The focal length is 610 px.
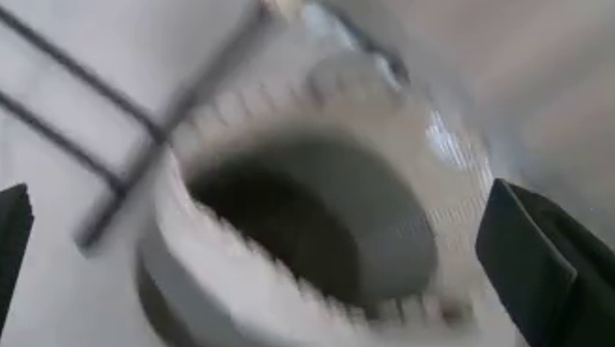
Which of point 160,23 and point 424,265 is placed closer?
point 424,265

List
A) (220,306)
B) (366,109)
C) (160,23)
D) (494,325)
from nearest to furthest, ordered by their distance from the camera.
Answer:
(220,306), (366,109), (160,23), (494,325)

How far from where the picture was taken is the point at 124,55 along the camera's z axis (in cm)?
114.9

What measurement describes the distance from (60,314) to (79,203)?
0.624 feet

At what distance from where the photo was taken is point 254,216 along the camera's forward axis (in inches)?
43.34

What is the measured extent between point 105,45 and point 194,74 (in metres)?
0.184

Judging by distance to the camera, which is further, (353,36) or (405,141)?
(353,36)

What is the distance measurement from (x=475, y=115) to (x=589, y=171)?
31.3 centimetres

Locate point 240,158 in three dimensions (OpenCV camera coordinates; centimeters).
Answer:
(-10.2, -2.2, 90.9)

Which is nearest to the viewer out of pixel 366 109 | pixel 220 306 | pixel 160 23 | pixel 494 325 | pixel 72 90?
pixel 220 306

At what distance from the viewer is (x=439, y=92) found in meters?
1.568

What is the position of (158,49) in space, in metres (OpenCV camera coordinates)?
(-0.298, -0.245, 1.201)

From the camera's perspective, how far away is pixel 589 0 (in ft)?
4.229

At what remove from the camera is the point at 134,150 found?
107.4 centimetres

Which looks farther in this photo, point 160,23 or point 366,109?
point 160,23

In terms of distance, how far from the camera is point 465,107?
155.5 cm

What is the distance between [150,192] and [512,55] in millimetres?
858

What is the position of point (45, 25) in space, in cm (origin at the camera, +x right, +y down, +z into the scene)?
(-47.9, -27.3, 107.7)

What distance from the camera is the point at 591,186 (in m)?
1.626

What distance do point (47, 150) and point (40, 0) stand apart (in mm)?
308

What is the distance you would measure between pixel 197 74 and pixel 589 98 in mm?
841

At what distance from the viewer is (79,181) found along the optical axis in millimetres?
994

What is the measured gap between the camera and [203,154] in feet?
2.445
